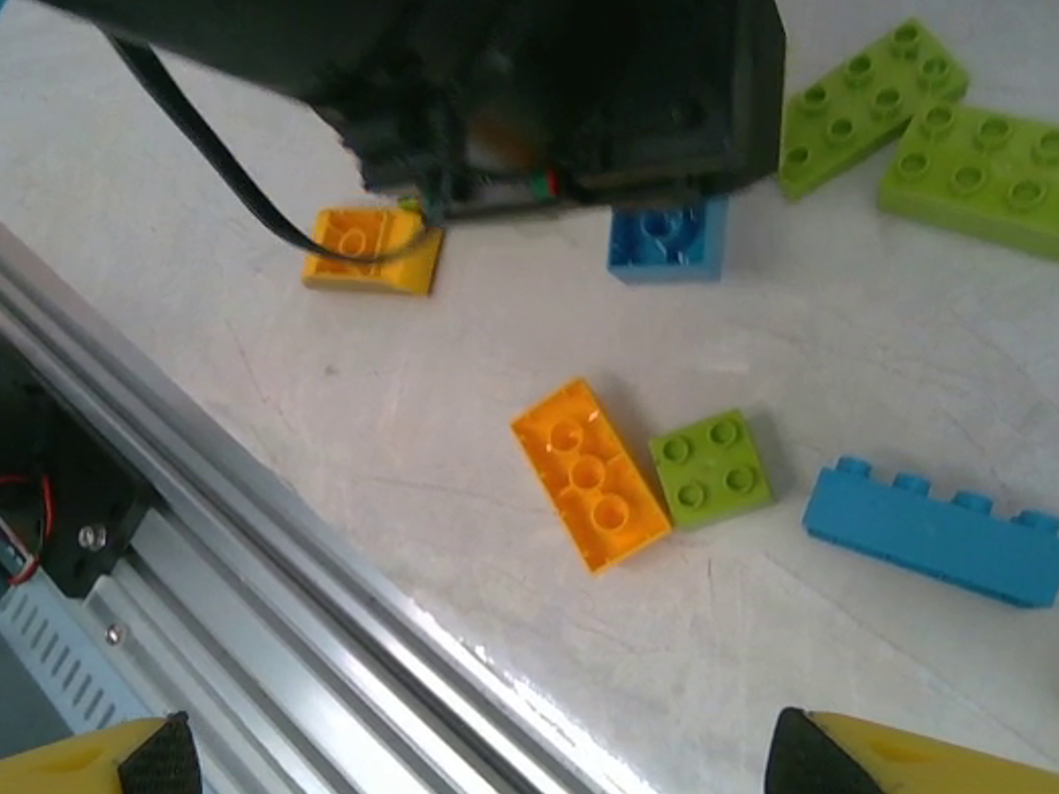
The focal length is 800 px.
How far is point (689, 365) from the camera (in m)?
0.29
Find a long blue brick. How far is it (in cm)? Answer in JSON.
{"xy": [938, 535], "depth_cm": 21.6}
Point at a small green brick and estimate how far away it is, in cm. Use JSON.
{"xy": [711, 468], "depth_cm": 25.8}
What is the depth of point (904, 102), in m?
0.26
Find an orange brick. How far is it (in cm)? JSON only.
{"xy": [590, 474], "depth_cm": 27.7}
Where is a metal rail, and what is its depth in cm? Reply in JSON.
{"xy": [339, 637], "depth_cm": 33.2}
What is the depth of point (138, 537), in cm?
39.2
